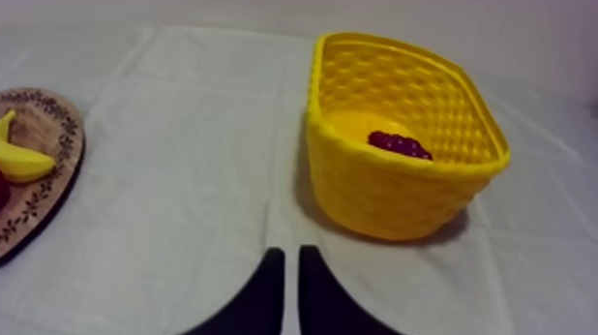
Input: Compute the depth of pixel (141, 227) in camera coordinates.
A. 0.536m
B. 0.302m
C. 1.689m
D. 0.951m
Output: B.
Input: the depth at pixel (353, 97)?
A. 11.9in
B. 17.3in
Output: B.
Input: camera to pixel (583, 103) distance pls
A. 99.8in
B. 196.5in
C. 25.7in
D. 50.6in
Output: C.
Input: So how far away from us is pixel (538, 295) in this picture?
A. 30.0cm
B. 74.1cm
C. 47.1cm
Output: A.
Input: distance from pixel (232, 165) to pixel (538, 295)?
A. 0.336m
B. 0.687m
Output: A.
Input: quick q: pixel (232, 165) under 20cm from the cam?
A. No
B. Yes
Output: A.
